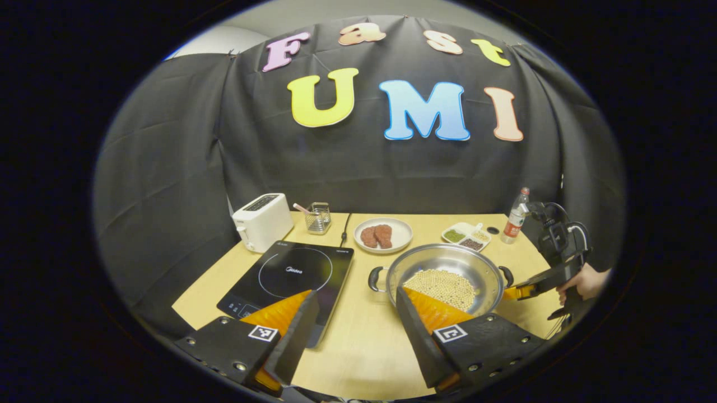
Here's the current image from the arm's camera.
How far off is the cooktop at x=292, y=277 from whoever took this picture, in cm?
41.1 centimetres
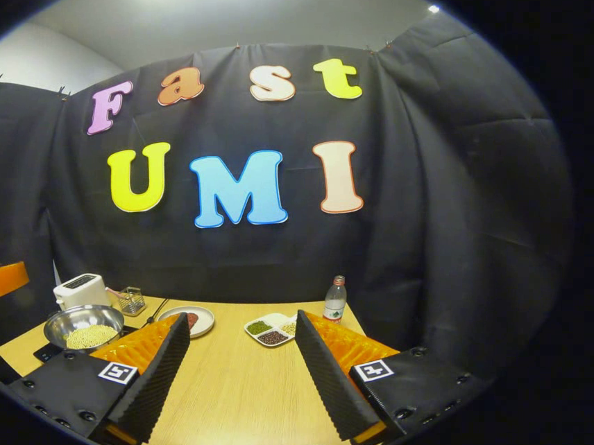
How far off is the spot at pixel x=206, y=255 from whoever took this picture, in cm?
79.5 centimetres
